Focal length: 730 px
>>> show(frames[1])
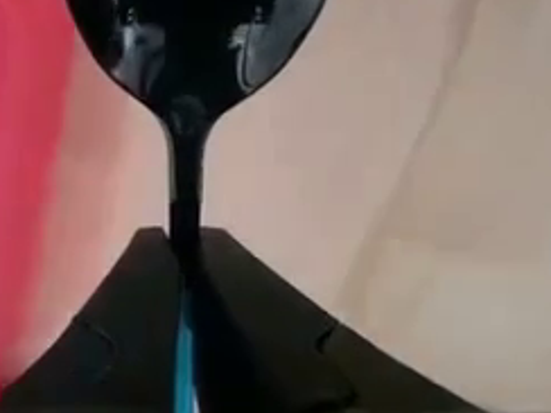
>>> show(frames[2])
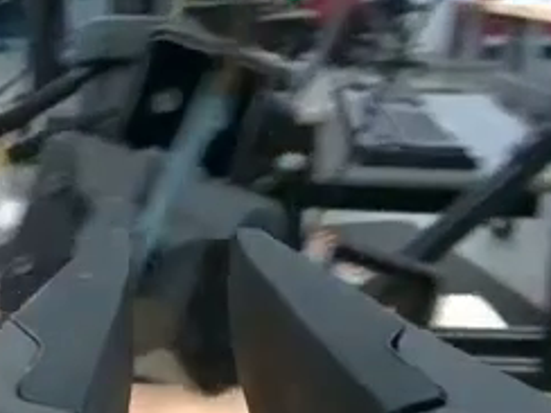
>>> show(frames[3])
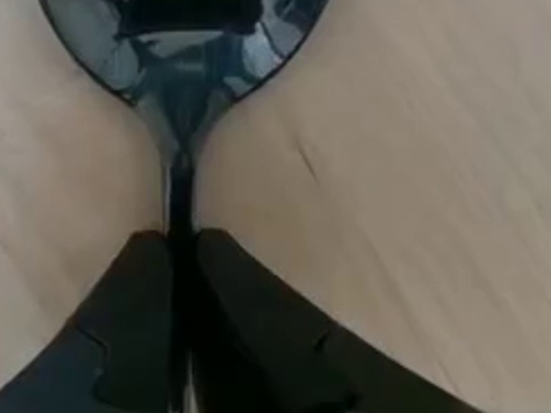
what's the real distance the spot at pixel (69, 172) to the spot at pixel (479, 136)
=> about 54 millimeters
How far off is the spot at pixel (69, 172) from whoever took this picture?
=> about 95 millimeters
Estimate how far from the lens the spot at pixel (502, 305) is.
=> about 107 millimeters
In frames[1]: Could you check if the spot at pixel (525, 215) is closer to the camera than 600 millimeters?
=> yes
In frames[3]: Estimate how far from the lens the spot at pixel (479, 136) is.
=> about 103 millimeters
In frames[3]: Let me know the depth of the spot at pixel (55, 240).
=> about 96 millimeters
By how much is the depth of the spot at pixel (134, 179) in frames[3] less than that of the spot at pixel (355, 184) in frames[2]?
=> 903 millimeters
